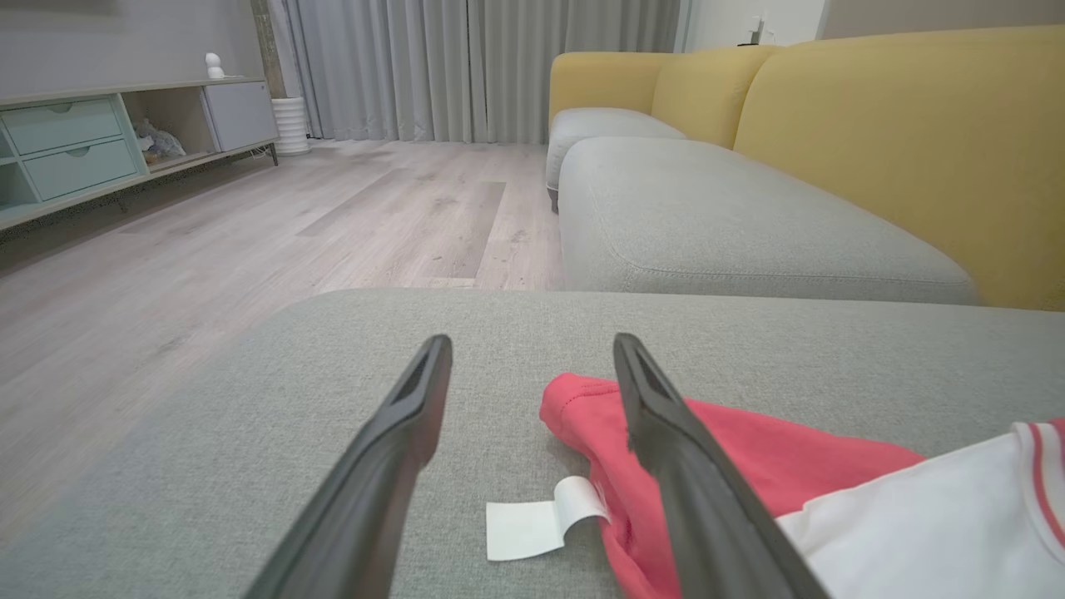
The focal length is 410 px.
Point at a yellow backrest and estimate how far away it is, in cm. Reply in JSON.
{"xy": [911, 119], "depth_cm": 73.0}
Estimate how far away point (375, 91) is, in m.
3.267
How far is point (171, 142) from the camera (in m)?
1.927
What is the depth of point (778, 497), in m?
0.188
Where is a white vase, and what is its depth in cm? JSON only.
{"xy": [289, 119], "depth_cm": 267.8}
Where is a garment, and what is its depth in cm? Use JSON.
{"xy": [800, 462], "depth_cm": 20.0}
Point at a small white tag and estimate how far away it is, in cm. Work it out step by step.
Pixel: (527, 525)
Edge pixels: (487, 537), (601, 500)
Size in the image = sqrt((601 - 487)^2 + (537 - 500)^2) = 120 px
True size: about 5.5 cm
Distance from the camera = focal length * true size / size in the image = 410 * 5.5 / 120 = 18.8 cm
